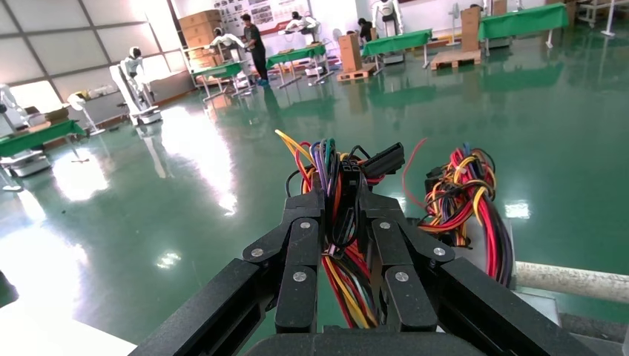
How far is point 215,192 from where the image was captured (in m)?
3.16

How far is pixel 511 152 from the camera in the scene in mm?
2769

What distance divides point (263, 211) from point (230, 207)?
37.3 cm

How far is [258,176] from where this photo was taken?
327.2cm

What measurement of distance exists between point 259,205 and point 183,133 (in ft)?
11.75

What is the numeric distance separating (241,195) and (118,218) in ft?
4.01

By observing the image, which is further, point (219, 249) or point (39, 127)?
point (39, 127)

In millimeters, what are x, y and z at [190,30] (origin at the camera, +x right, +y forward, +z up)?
(-3748, 9472, 4456)

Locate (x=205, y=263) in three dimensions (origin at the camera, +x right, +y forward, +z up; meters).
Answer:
(-0.747, 2.145, -0.549)

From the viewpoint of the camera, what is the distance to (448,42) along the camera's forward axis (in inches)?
326.27

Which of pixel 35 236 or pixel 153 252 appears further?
pixel 35 236

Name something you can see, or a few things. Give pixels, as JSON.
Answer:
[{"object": "wires", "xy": [343, 259]}]

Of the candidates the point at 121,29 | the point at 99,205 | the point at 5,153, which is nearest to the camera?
the point at 99,205

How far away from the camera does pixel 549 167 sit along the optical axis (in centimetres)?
243.0

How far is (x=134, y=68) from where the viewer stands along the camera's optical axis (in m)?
7.29

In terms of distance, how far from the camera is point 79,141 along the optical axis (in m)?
7.05

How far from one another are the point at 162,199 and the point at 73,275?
106.0cm

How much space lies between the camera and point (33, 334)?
0.75 metres
